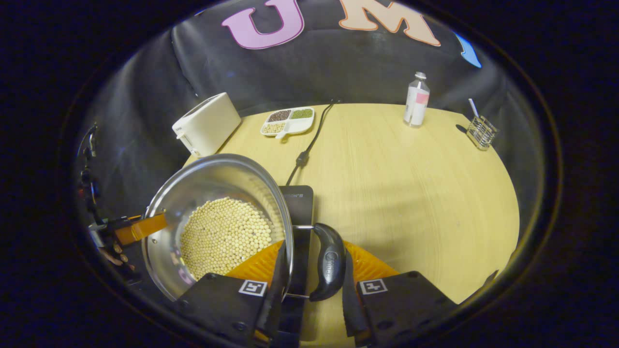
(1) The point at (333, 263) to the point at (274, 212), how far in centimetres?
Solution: 9.8 cm
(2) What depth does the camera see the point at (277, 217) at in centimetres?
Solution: 16.5 cm
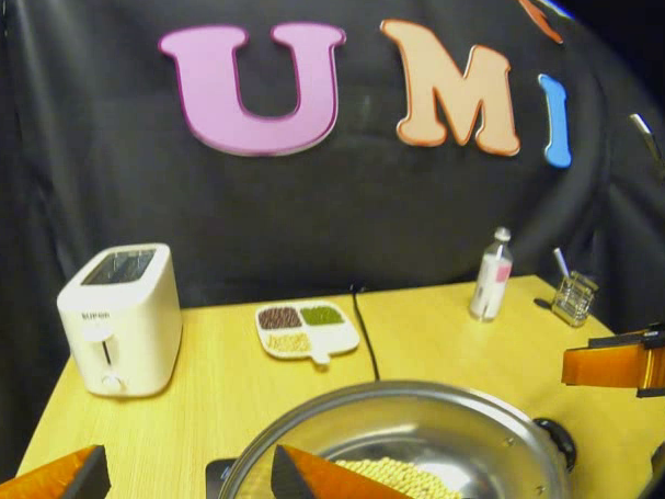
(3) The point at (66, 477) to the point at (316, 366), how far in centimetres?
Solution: 41.1 cm
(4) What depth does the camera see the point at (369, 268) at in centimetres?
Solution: 71.3 cm
